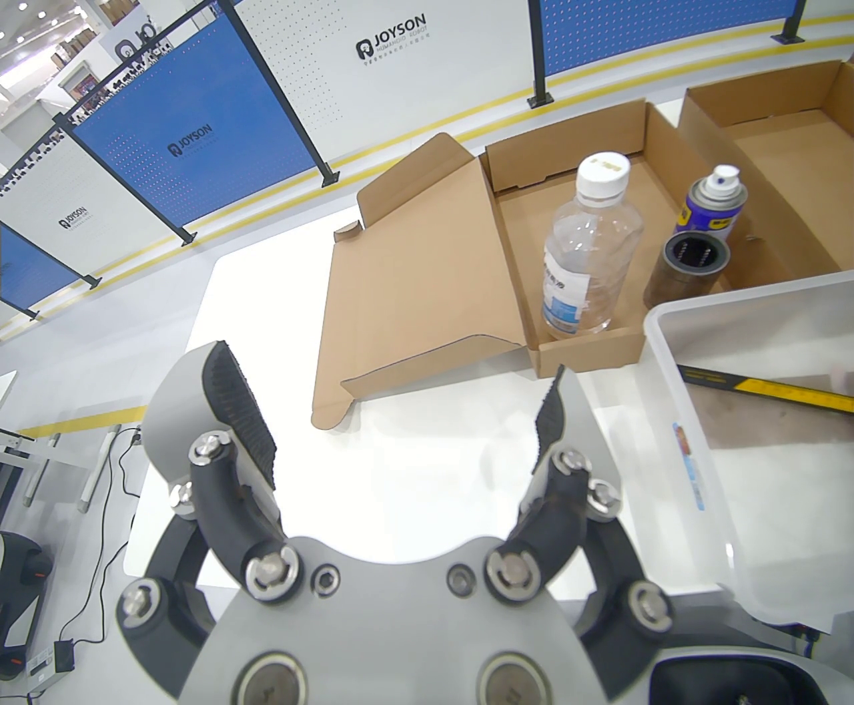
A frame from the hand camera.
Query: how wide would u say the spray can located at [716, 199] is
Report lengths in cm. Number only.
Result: 4.3
